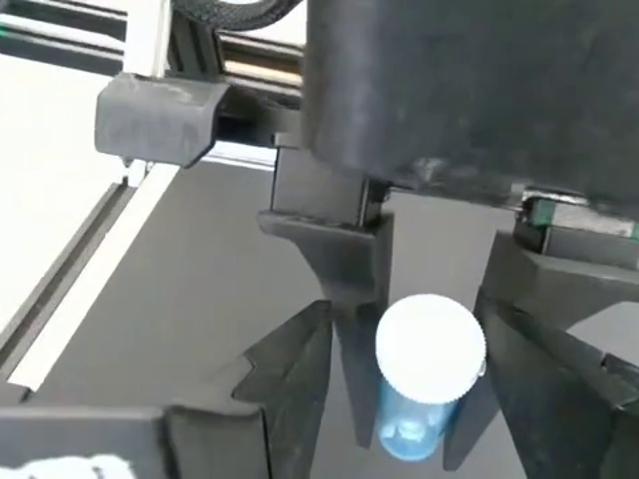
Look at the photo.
In end-effector terms, how much left/right and up/down until the tool tip points at the white cap? Measure in cm. Digits only. Use signs: + is left and down.
Answer: -0.5, 0.2
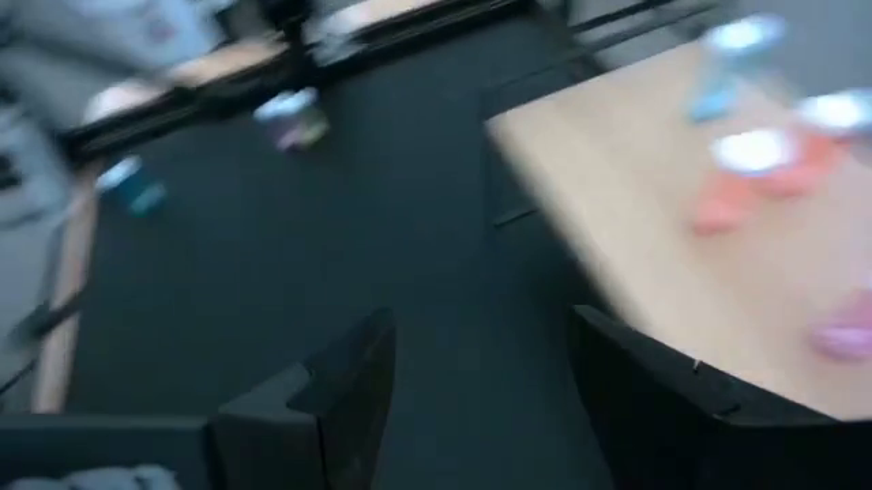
In end-effector terms, how much left/right and up/down until the tool tip points at the white cap located at 752,151? Measure in cm. Digits only. Positive means left and down.
Answer: -15.0, -2.3
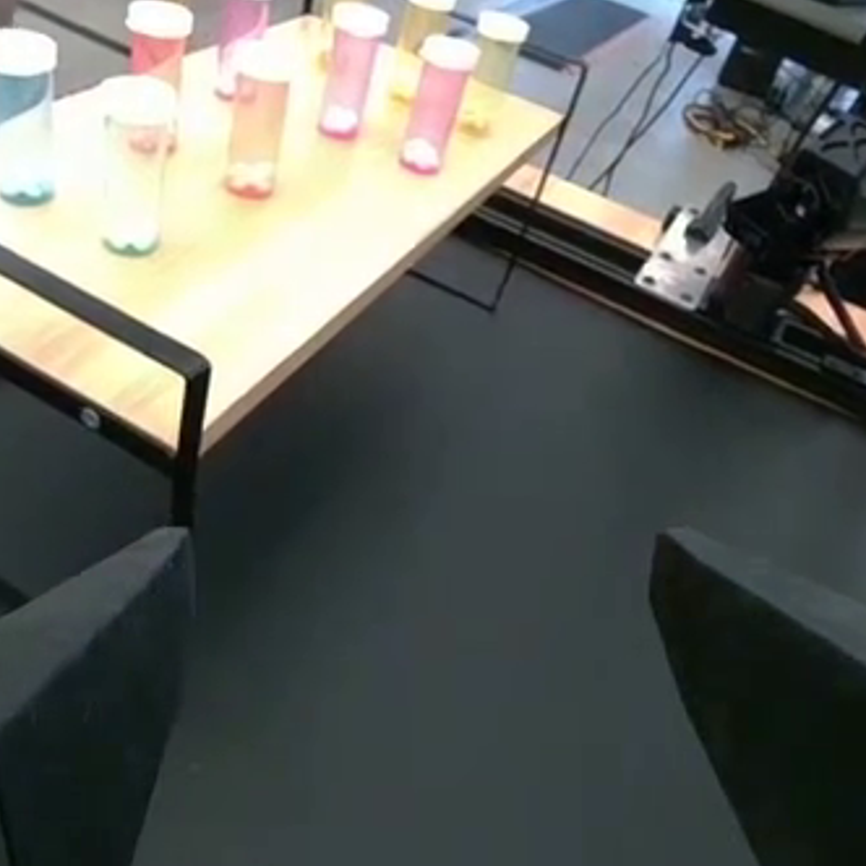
In end-effector terms, how much left/right and up/down until the tool tip points at the round white cap located at 14,50? Measure in cm. Digits only. Use signs: + is left and down.
Answer: 13.2, -8.1
